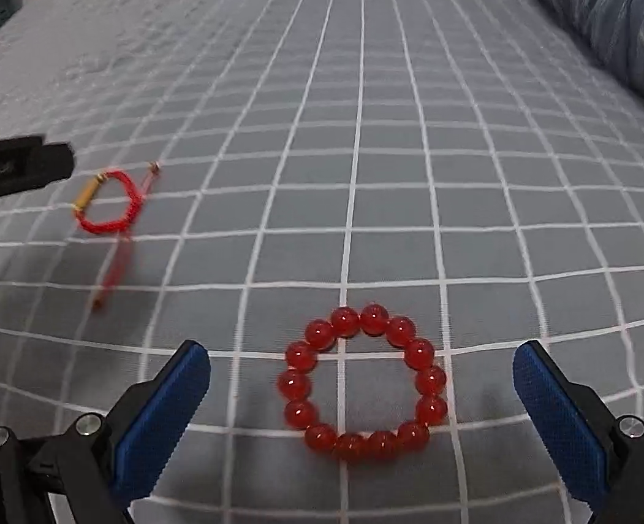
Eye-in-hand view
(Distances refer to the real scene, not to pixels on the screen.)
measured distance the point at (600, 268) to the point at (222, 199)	23.7 centimetres
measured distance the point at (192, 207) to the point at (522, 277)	20.3 centimetres
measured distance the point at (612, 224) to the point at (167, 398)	25.7 centimetres
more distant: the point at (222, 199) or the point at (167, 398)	the point at (222, 199)
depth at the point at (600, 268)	17.4 centimetres
